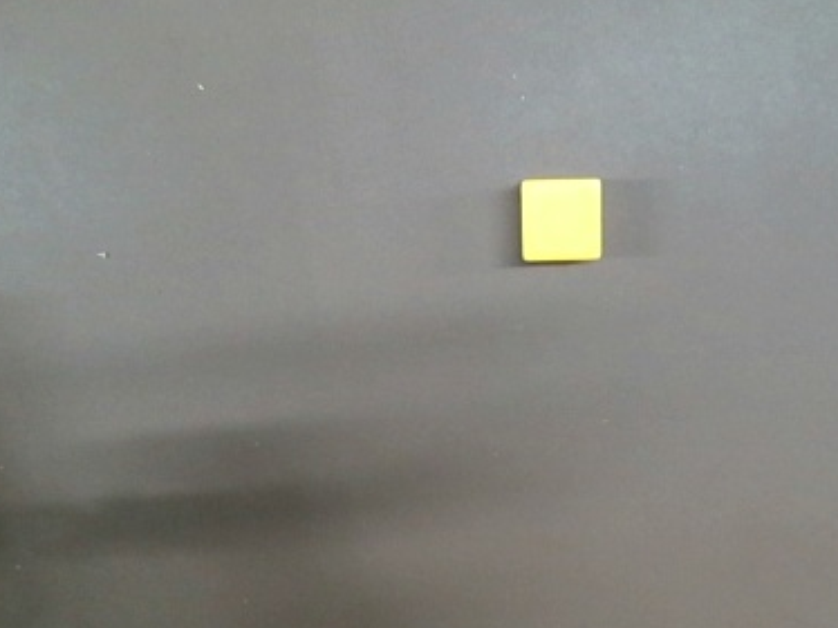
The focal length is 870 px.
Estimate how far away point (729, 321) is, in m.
0.599
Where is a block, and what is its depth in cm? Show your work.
Position in the image: (559, 207)
Endpoints: (561, 178), (561, 261)
Size in pixels = 261 - 178 = 83 px
Real size: about 5.1 cm
Depth = focal length * real size / size in pixels = 870 * 5.1 / 83 = 53.5 cm
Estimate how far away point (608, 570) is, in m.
0.649
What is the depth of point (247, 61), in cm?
56.6
